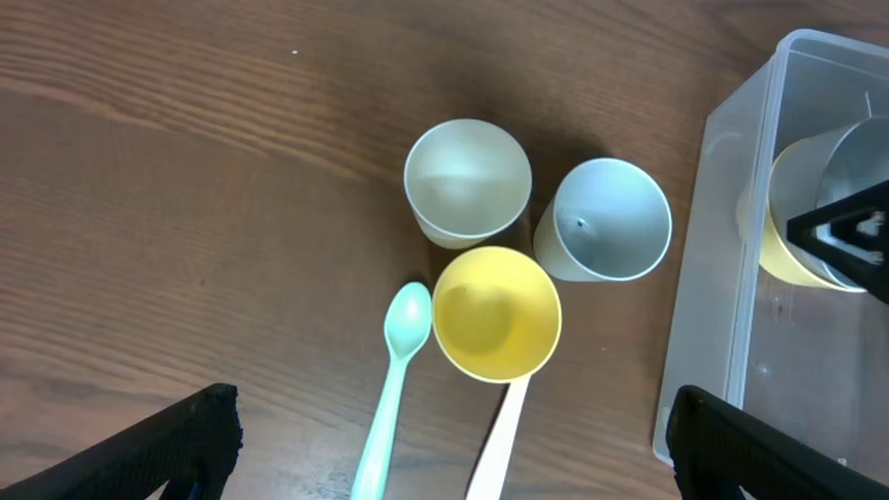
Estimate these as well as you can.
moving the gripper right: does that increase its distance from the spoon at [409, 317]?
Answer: Yes
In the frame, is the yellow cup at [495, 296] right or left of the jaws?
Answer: right
